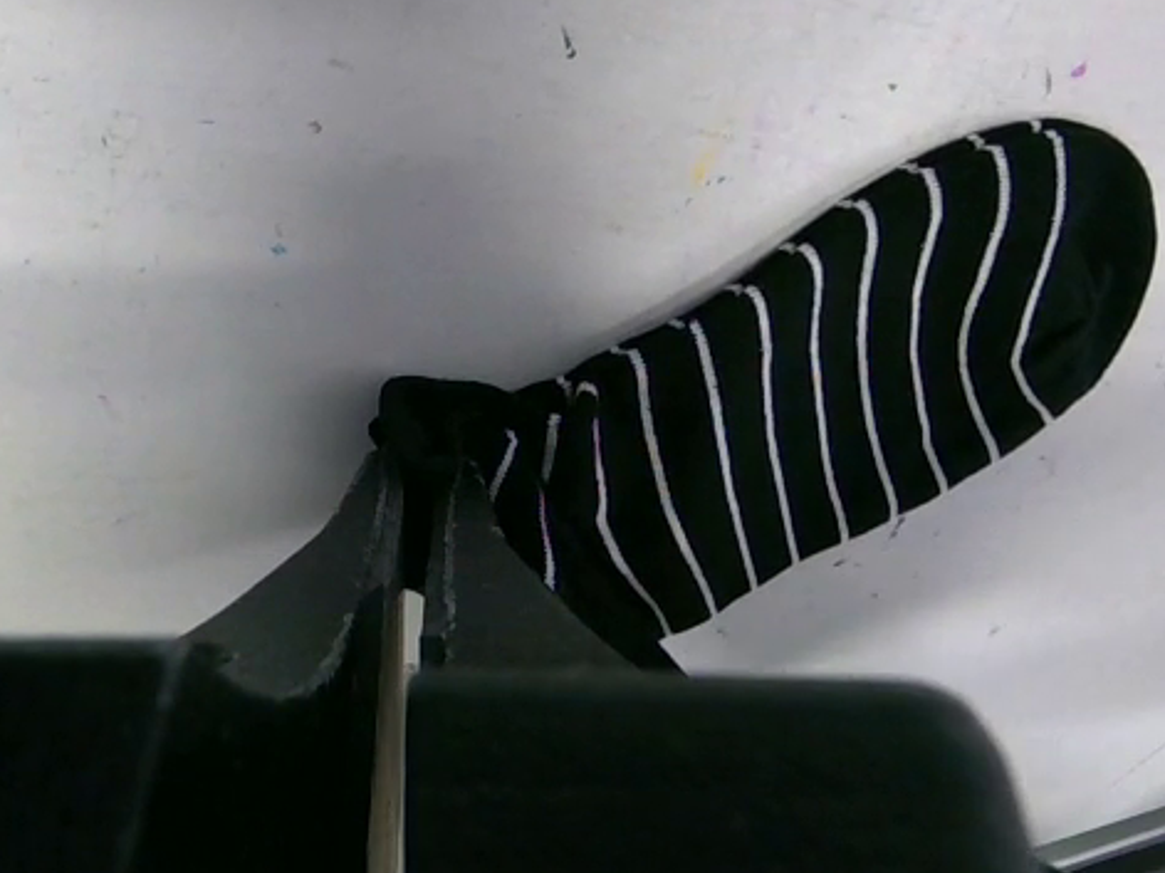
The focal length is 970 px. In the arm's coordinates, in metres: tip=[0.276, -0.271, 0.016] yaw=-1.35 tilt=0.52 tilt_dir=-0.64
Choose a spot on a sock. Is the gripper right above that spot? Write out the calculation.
Sock: pixel (963, 295)
Where the gripper would land: (411, 446)
Error right in the picture ≈ 0.101 m
Error up in the picture ≈ 0.013 m
Picture right, in the arm's axes = (cos(yaw), sin(yaw)) = (cos(-1.35), sin(-1.35)) = (0.219, -0.976)
Picture up, in the arm's axes = (-sin(yaw), cos(yaw)) = (0.976, 0.219)
Move = error right * picture right + error up * picture up = 0.101 * (0.219, -0.976) + 0.013 * (0.976, 0.219) = (0.035, -0.096) m
New position = tip + move = (0.276, -0.271) + (0.035, -0.096) = (0.311, -0.367) m
Length of the move = sqrt(0.035^2 + (-0.096)^2) = 0.102 m
Lined up (within 0.02 m)? 0.102 >= 0.02, so no
